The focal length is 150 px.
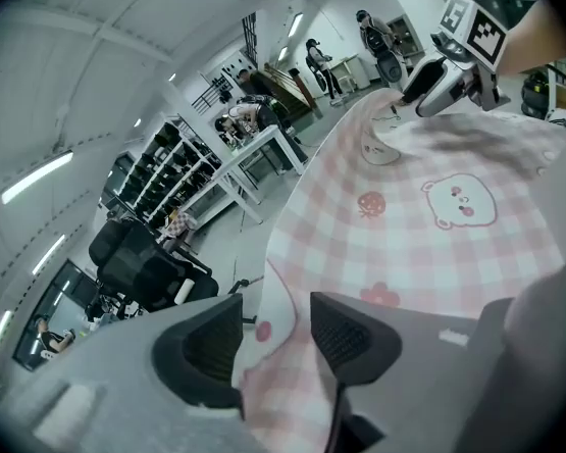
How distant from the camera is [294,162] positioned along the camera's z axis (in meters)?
1.494

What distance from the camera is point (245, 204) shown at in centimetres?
164.4

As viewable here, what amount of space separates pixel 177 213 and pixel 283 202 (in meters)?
1.922

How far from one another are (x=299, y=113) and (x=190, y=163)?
139.84 inches

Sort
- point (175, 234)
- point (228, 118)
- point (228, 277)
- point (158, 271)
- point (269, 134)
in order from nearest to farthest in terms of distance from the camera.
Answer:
1. point (158, 271)
2. point (269, 134)
3. point (228, 277)
4. point (228, 118)
5. point (175, 234)

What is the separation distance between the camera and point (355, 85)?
104.58 inches

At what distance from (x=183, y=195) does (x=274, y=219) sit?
1.961 m

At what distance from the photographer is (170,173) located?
83.39 inches

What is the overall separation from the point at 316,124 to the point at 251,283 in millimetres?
2813

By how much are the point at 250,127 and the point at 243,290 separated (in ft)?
6.714

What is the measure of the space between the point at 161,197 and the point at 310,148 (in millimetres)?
2885

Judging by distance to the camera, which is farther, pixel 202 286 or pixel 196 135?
pixel 196 135

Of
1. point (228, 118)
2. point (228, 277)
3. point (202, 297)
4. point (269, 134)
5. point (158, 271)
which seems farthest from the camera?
point (228, 118)

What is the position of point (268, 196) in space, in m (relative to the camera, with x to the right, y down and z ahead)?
(-0.208, -0.444, 2.234)

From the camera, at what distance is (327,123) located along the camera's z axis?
98.62 inches

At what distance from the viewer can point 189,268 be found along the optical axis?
3.415 feet

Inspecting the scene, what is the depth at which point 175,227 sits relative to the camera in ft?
7.209

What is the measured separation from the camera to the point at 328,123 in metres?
2.503

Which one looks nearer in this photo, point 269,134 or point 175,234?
point 269,134

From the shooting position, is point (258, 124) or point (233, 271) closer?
point (233, 271)

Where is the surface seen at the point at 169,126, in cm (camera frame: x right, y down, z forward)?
(-164.0, -146.7, 167.3)

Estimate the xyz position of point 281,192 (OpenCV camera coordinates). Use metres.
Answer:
(-0.012, -0.465, 2.064)

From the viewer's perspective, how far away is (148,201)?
92.58 inches
